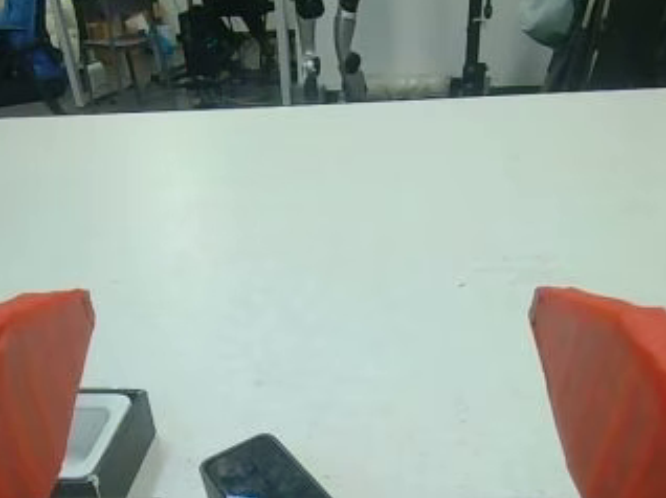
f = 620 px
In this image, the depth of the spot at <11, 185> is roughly 0.499m.
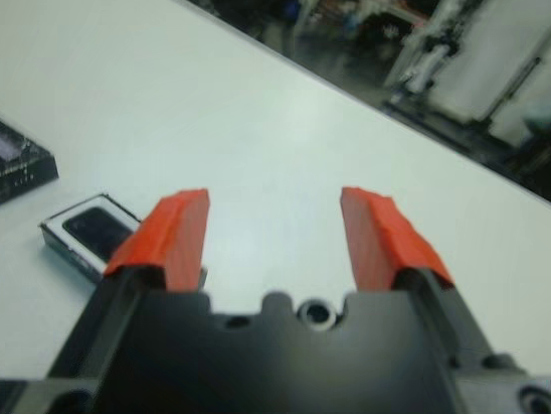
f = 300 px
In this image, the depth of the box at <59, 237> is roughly 0.188m.
